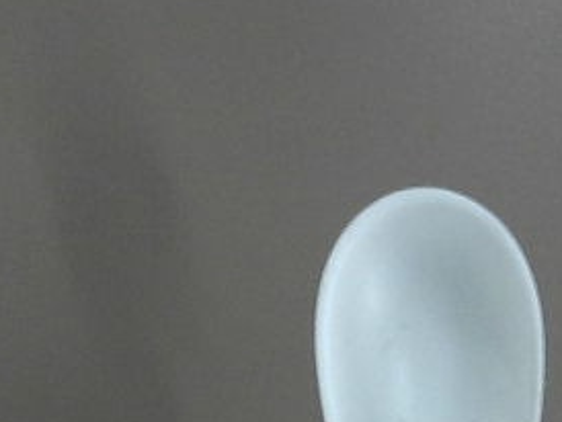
(1) Let me know whether the spot at pixel (532, 246) is farther from the camera than 0.12 metres.
Solution: Yes
(2) depth from camera for the spot at pixel (359, 87)
Give it in m.
Solution: Roughly 0.285 metres
(3) I'd like to know the distance between the spot at pixel (119, 17) and the spot at pixel (359, 87). Give it in m.
Solution: Roughly 0.076 metres
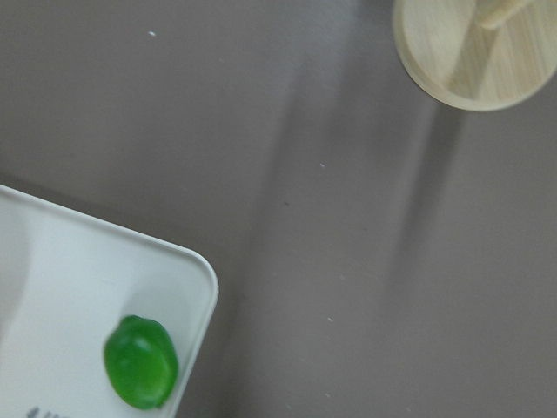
(4) Let me know whether the spot at pixel (14, 357) is farther from the camera than 0.2 metres.
Solution: Yes
(5) depth from camera for the spot at pixel (80, 100)
Give it in m.
Solution: Roughly 0.334 metres
(6) I'd like to know the distance between the spot at pixel (96, 67) and the spot at pixel (80, 100). Give it in m.
Solution: Roughly 0.031 metres
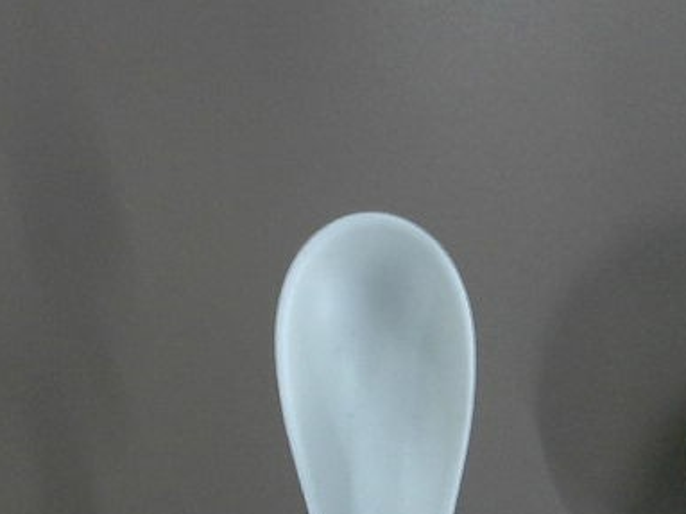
(7) Let me know whether the spot at pixel (362, 178) is farther from the camera than 0.5 metres.
Solution: No
(8) depth from camera for the spot at pixel (679, 101)
Give it in m.
Solution: Roughly 0.313 metres
(9) I'd like to know the distance between the spot at pixel (679, 101) and the spot at pixel (292, 416). Give it in m.
Solution: Roughly 0.223 metres
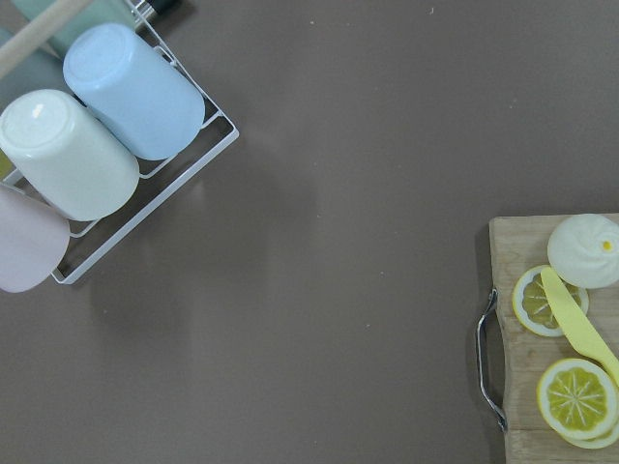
(10) Let me know whether the spot at pixel (7, 264) is farther from the camera than 0.6 metres.
Solution: No
(11) depth from camera for the spot at pixel (296, 343)
Give it in m.
Solution: Roughly 0.392 metres
(12) I'd like to know the distance between the spot at pixel (279, 104) and the spot at pixel (545, 429). Give it in m.
Solution: Roughly 0.355 metres
